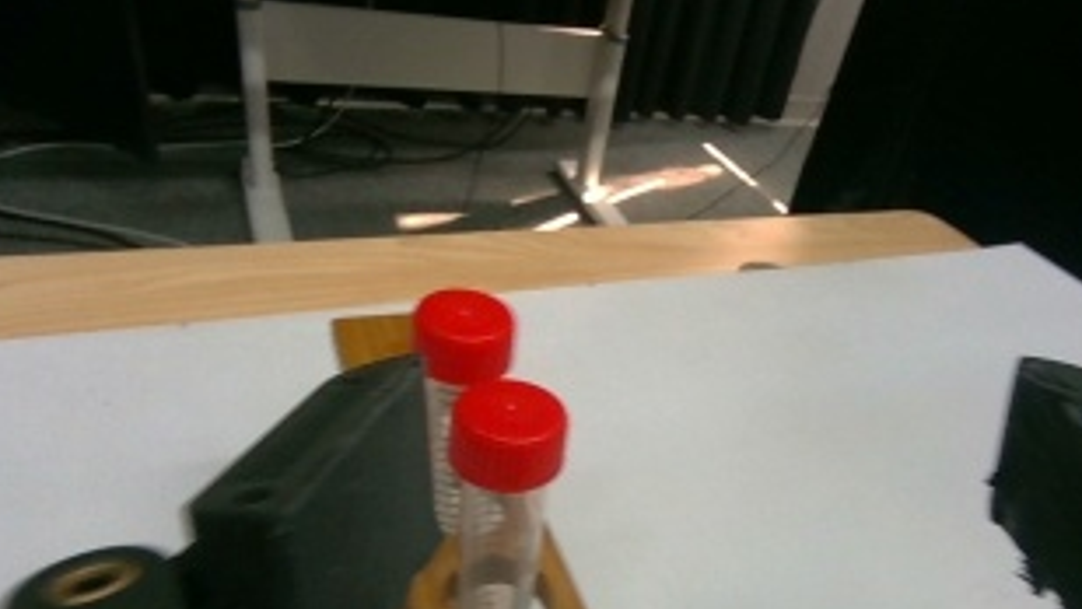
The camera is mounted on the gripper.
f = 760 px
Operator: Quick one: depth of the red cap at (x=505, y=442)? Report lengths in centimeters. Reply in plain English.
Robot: Approximately 12.8 centimeters.
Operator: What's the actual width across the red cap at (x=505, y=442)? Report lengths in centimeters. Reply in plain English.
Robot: About 1.9 centimeters.
